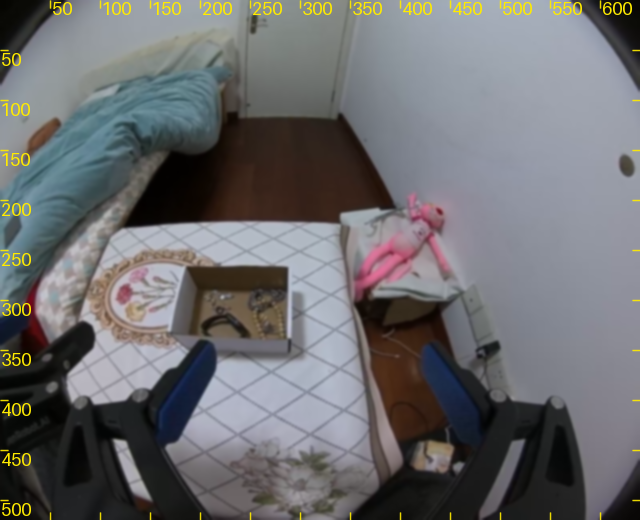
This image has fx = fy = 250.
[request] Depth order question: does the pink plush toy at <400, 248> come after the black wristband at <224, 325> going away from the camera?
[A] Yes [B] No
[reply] [A]
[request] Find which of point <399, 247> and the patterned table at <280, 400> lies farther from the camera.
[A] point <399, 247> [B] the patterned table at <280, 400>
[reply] [A]
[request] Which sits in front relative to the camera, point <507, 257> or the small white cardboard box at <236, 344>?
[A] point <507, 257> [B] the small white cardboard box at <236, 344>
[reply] [B]
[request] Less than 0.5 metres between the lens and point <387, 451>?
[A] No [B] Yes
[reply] [B]
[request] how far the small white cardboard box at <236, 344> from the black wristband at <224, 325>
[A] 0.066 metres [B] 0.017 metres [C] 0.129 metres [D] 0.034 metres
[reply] [A]
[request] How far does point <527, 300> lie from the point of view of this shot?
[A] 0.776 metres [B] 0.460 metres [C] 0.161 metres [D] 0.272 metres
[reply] [B]
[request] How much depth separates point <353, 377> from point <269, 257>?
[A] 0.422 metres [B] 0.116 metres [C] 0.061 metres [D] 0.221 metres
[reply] [B]
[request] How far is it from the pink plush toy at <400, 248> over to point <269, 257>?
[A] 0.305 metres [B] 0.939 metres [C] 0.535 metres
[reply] [C]
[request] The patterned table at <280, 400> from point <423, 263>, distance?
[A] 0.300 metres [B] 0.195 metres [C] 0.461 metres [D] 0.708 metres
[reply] [D]
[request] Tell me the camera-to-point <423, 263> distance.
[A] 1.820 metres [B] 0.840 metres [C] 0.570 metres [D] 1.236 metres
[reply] [B]
